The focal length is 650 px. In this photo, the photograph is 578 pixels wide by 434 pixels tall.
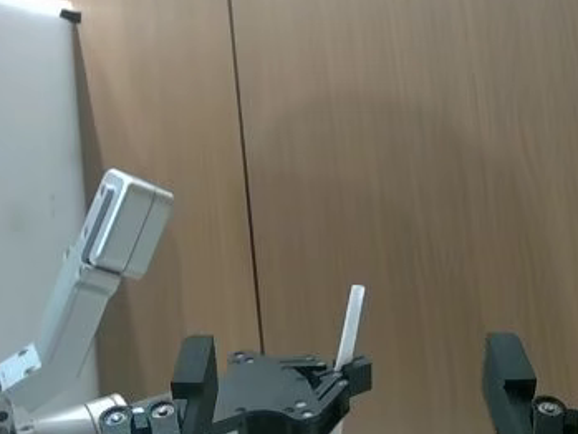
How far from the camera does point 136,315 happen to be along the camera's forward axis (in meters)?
0.926

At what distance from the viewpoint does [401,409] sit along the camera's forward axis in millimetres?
623

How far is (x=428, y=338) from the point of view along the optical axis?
59.9 cm

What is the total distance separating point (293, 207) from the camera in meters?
0.707

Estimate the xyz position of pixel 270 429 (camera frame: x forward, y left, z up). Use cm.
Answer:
(35.1, 1.0, -11.4)

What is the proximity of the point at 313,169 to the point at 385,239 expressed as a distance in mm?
113

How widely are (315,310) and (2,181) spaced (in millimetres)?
478

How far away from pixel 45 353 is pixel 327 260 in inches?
16.00

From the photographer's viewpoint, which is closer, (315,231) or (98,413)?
(98,413)

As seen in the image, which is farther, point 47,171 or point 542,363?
point 47,171

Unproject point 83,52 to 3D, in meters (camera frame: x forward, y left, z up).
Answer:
(0.986, 0.310, 0.249)

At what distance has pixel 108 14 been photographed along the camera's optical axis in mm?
929

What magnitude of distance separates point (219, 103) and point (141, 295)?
0.307 metres

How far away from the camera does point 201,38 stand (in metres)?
0.795

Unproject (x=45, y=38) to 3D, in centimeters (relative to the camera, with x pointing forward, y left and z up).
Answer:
(94.6, 35.3, 25.8)

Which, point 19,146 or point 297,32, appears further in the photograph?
point 19,146

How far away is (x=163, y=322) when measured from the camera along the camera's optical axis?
885mm

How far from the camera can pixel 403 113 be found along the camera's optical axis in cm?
60.4

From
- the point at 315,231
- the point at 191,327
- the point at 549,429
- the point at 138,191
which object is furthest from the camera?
the point at 191,327

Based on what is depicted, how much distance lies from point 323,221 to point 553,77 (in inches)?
10.66

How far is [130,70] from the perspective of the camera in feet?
2.963

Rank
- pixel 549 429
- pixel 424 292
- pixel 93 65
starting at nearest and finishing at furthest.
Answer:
pixel 549 429
pixel 424 292
pixel 93 65

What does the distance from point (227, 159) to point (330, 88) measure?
0.172m
